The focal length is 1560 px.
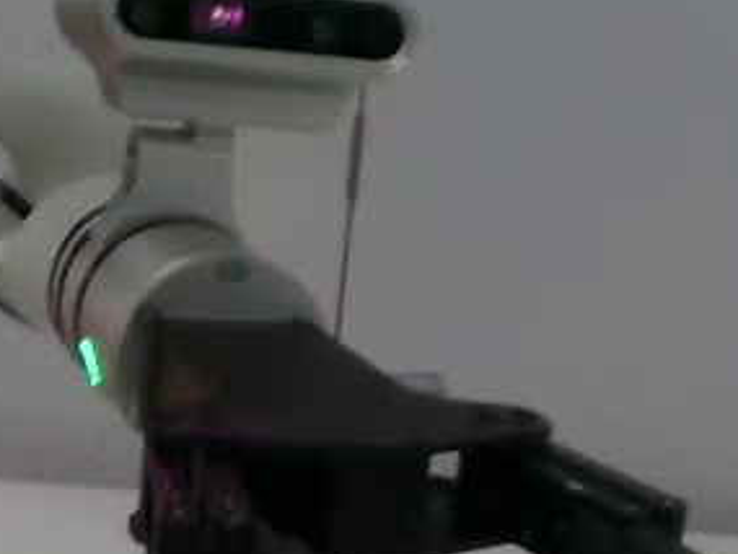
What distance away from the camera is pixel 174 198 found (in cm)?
42.8

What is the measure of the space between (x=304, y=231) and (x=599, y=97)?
169 millimetres

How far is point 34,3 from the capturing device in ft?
2.570

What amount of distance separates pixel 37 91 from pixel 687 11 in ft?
1.465

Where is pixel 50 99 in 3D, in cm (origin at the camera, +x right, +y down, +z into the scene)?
(-9.5, -5.3, 46.3)

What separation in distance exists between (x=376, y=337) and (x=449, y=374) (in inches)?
1.76

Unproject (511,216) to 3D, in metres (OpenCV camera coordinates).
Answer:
(0.076, -0.032, 0.835)

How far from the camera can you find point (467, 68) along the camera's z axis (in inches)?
31.96

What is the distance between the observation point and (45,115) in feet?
1.517

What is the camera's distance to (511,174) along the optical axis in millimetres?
829

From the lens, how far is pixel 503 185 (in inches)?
32.70

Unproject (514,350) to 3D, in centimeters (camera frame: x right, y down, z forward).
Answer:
(7.8, 4.0, 85.6)

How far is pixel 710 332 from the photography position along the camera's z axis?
85.9cm

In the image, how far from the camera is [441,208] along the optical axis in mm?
831

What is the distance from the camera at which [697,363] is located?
863 mm
